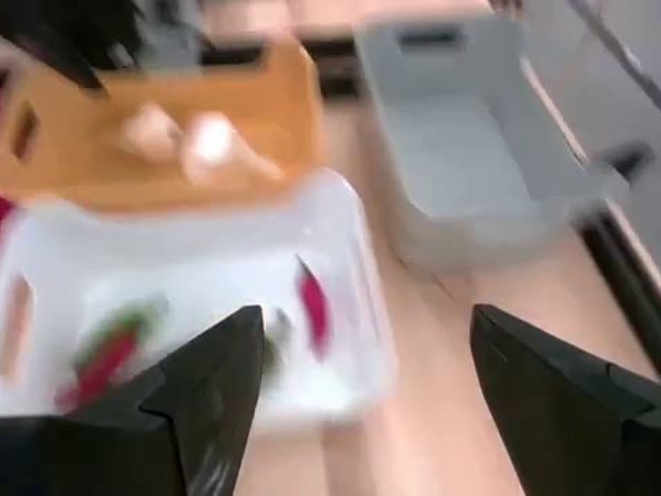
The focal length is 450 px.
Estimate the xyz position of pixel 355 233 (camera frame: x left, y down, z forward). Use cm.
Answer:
(-1.5, -0.8, 26.0)

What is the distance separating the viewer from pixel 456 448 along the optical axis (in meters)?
0.270

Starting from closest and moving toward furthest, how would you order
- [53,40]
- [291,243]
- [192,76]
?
[53,40] → [291,243] → [192,76]

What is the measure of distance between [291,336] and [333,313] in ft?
0.109

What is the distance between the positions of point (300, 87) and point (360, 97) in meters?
0.079

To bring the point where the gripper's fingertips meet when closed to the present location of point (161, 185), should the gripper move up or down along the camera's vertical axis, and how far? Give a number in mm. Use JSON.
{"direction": "up", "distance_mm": 57}

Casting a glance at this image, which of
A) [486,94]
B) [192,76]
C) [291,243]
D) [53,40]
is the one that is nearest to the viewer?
[53,40]

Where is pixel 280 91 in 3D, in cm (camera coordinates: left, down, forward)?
(4.2, -13.0, 37.2)

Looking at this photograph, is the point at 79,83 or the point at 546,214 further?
the point at 546,214

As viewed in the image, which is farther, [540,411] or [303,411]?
[303,411]

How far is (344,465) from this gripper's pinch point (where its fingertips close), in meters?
0.189

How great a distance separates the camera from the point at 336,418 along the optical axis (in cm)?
27.6

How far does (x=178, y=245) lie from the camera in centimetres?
30.6

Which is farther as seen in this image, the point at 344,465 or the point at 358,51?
the point at 358,51

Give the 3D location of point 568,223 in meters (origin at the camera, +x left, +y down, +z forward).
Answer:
(-0.159, -0.016, 0.299)

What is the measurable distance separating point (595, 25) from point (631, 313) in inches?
87.23

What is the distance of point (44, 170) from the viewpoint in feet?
1.032

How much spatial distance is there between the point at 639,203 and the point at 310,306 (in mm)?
1559

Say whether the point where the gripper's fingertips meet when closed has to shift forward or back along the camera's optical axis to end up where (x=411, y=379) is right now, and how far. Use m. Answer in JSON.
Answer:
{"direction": "forward", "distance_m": 0.182}

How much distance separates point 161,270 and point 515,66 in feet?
1.084

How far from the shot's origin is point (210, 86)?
0.368 m

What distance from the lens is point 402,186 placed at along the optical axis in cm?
26.6

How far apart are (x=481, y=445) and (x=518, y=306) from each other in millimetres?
103

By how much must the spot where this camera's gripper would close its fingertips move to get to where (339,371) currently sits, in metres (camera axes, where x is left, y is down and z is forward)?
(0.004, 0.060, 0.179)

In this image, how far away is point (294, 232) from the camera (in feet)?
1.034

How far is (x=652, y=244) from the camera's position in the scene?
1377 millimetres

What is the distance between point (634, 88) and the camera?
1776 millimetres
